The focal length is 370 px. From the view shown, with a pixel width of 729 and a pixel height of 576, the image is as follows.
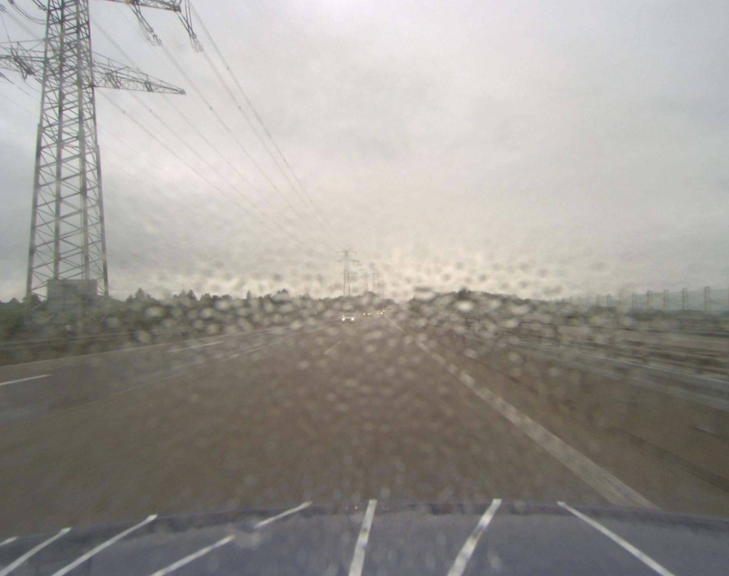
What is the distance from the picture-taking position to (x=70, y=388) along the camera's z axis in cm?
918

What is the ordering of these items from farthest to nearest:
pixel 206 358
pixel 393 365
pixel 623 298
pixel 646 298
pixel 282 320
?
pixel 282 320
pixel 623 298
pixel 646 298
pixel 206 358
pixel 393 365

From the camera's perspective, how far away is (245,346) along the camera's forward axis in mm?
19628

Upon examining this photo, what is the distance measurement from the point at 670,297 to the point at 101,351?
4165 cm

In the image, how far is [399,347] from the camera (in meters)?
16.2

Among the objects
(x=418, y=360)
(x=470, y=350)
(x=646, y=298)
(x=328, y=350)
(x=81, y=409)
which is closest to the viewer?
(x=81, y=409)

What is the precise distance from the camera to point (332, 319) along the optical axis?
2880 inches

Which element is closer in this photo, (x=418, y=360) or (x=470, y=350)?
(x=418, y=360)

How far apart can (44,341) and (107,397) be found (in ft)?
42.9

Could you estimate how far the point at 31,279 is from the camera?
45.6m

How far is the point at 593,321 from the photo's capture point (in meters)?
42.2

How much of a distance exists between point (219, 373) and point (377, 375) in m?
4.81

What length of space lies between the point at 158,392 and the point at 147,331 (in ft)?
63.1

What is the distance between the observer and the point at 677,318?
30.0 m

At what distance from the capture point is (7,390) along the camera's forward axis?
9.12 meters

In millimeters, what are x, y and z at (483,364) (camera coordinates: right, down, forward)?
(3317, 2153, 9975)

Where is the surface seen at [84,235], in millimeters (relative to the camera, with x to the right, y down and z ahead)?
(-34976, -6423, 47617)

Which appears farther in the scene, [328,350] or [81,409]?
[328,350]

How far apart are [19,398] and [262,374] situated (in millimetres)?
5190

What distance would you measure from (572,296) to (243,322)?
41.6 metres

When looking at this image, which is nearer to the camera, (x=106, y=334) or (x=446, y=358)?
(x=446, y=358)

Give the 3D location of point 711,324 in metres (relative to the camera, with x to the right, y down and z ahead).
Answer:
(26.20, 2.79, 26.84)

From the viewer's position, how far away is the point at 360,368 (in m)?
10.8
